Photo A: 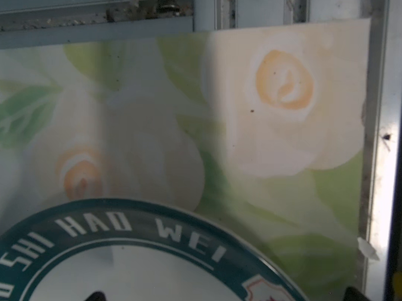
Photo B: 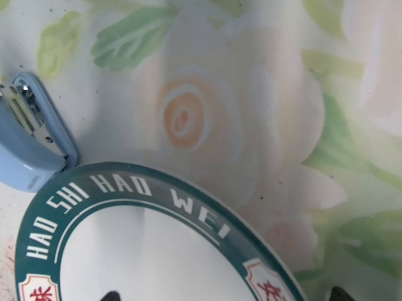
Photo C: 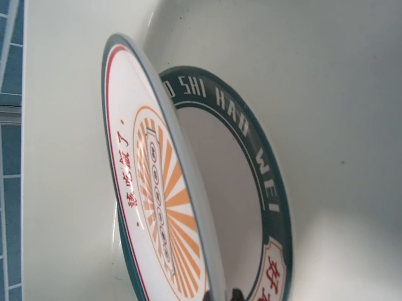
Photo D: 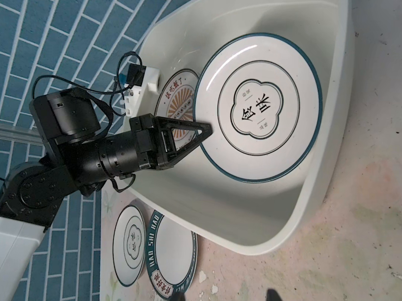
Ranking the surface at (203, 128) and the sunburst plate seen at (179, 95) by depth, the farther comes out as the sunburst plate seen at (179, 95).
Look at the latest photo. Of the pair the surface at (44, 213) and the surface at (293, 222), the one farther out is the surface at (44, 213).
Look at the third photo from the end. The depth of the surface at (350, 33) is 0.082 m.
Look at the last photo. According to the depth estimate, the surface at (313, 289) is 0.287 m from the camera.
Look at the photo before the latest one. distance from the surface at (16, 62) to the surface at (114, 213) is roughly 0.272 m
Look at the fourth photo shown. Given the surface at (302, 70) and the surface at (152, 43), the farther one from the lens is the surface at (152, 43).
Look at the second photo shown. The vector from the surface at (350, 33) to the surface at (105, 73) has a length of 0.107 m.
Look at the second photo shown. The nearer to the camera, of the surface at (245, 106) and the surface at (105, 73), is the surface at (245, 106).
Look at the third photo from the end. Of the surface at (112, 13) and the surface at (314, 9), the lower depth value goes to the surface at (314, 9).
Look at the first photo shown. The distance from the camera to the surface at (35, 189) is 0.128 m.
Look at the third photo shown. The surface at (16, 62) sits 0.371 m from the camera.
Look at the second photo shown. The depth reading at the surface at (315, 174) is 0.092 m.
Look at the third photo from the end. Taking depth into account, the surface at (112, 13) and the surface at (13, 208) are 0.144 m apart.
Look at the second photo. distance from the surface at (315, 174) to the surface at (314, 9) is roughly 0.055 m
